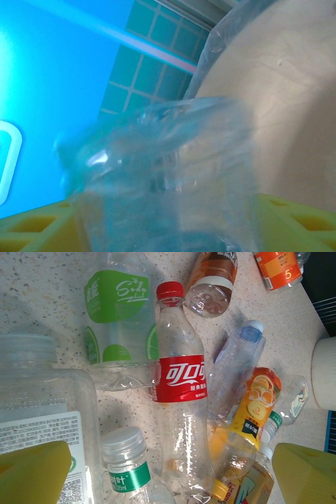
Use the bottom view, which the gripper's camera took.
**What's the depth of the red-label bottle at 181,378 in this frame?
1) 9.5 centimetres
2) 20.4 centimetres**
2

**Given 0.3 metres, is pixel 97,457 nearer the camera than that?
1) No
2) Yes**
2

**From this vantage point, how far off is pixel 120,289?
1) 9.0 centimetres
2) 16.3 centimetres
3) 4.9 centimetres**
2

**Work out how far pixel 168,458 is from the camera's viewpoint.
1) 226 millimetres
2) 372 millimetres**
1

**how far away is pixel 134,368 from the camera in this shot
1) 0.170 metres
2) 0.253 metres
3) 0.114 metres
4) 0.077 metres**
1

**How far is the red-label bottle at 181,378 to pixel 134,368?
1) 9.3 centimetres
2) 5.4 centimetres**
2

